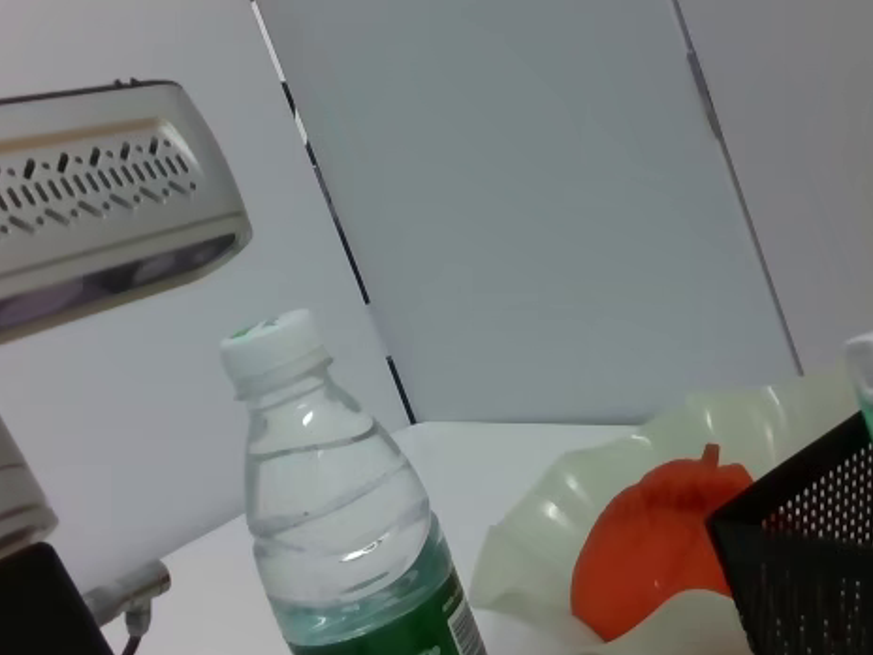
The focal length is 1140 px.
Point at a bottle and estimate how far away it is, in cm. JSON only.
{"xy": [354, 563], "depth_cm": 34.4}
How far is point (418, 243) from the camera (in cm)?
83.5
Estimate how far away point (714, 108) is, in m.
0.58
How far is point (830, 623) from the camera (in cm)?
24.4
